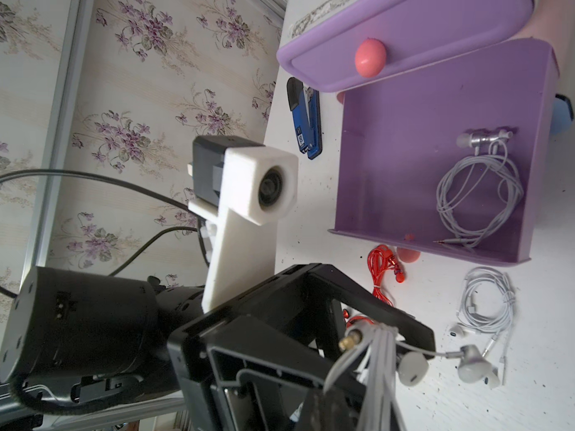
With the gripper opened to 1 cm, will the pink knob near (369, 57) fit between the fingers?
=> Nope
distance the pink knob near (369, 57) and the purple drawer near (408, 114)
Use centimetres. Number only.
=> 12
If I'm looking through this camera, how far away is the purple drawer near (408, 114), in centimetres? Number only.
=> 31
